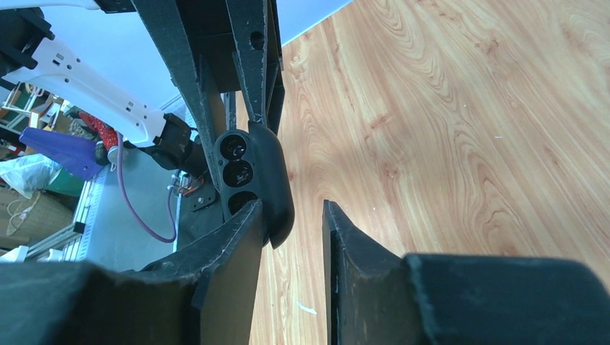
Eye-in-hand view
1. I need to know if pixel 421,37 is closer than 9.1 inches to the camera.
no
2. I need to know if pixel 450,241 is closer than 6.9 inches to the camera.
no
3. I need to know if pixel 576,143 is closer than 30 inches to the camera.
yes
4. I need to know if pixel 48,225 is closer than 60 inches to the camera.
no
